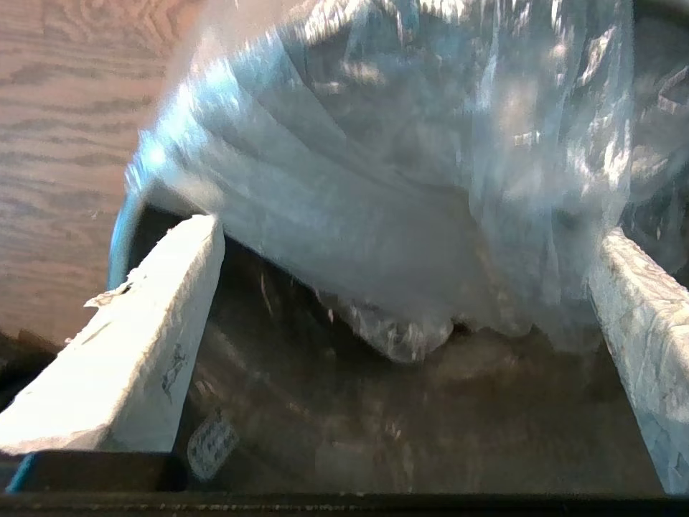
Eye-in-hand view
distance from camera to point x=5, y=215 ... 47.6 cm
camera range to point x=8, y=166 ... 45.9 cm
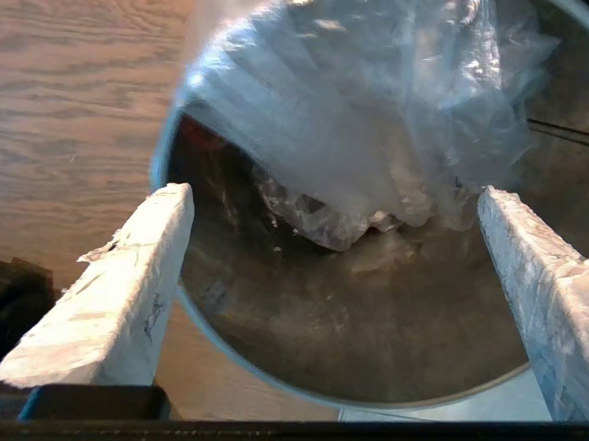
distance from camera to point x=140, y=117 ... 45.5 cm
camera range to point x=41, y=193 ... 49.6 cm
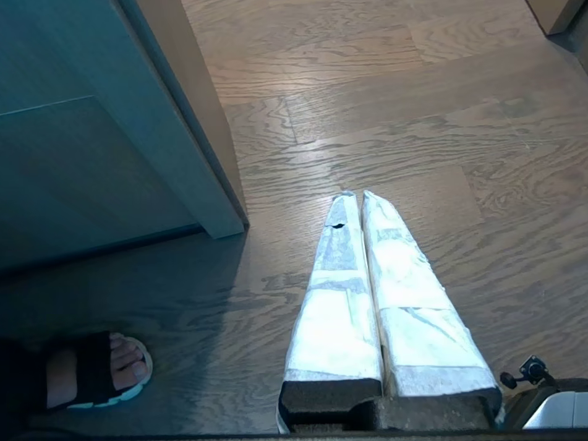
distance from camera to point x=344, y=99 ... 88.2 cm
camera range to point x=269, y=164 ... 83.6 cm
